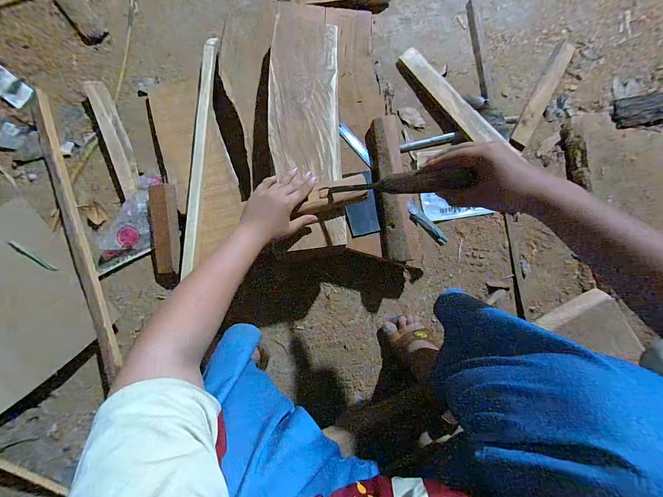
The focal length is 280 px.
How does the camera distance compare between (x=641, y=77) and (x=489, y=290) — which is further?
(x=641, y=77)

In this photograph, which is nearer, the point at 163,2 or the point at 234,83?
the point at 234,83

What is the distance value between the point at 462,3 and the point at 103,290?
1062 mm

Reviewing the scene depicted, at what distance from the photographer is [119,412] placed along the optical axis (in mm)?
214

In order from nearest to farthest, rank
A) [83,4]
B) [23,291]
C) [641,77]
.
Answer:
[23,291]
[83,4]
[641,77]

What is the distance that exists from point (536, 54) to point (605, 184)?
357 millimetres

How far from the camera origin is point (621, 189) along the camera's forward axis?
2.136ft

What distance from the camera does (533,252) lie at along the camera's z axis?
0.651 metres

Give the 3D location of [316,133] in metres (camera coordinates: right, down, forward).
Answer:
(-0.028, -0.211, 0.522)

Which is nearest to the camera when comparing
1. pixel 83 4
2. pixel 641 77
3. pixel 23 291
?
pixel 23 291

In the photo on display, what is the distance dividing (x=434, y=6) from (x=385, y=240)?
2.018 feet

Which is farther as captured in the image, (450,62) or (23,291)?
(450,62)

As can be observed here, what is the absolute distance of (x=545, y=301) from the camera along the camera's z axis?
65.1 cm

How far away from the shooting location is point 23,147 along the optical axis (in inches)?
24.39

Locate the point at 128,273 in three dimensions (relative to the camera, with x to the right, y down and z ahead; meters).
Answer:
(-0.437, 0.054, 0.611)

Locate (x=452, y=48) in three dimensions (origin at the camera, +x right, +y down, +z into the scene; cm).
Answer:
(29.5, -48.9, 69.2)

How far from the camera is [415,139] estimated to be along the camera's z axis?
2.193ft

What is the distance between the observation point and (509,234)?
2.153ft

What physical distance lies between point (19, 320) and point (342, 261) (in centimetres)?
65.8

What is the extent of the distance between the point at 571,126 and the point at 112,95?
1.057 meters

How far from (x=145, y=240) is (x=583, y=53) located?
113.2cm

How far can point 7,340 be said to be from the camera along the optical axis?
0.548 metres

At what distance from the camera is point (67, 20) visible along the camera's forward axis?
642 mm
